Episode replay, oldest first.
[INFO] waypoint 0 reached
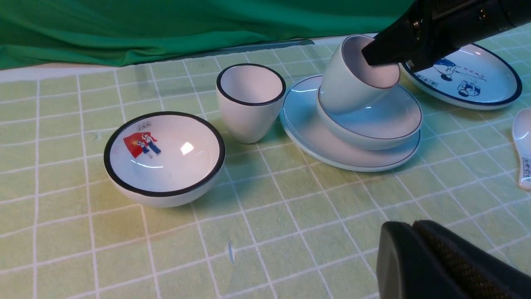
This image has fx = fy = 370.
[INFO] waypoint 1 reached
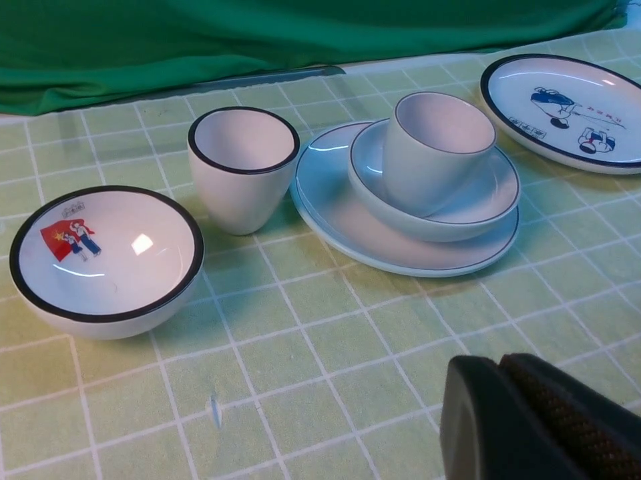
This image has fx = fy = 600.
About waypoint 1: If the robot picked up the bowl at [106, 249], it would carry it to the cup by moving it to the right in the frame.
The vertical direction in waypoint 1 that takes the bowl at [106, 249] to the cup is up.
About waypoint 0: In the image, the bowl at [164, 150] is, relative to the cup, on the left.
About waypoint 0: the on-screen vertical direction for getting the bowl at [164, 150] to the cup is up
